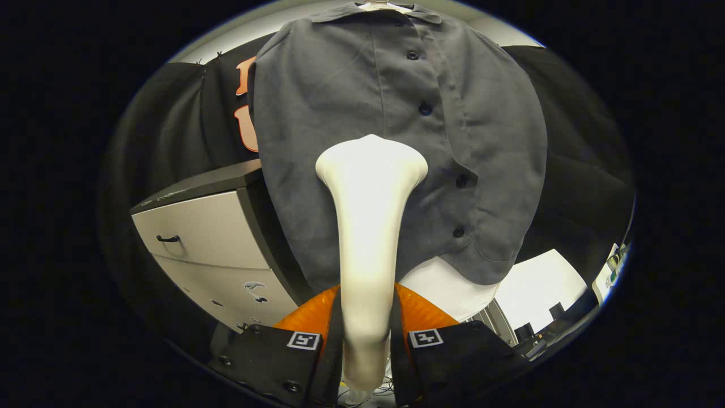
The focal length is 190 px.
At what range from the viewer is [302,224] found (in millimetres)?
233

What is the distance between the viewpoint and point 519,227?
0.778 ft

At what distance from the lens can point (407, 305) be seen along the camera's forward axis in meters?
0.10

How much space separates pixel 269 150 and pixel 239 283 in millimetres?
342

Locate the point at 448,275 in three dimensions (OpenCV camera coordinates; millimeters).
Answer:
(137, 121, 271)

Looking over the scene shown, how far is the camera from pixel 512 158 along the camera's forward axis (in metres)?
0.21

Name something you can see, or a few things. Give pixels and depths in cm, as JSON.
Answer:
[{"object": "steamer", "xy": [368, 226], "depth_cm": 13.1}]

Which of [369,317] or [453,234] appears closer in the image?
[369,317]

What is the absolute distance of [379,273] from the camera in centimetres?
11.8

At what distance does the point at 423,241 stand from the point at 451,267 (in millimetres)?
81

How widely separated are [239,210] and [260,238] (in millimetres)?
60

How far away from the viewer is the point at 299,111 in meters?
0.20

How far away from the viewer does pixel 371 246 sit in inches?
4.93

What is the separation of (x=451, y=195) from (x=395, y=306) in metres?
0.18

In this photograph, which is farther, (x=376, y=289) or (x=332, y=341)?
(x=376, y=289)

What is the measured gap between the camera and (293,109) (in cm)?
19.5

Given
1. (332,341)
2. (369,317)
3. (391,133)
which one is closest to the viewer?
(332,341)

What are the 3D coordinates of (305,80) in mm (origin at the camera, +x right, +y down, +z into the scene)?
(-86, -208, 183)
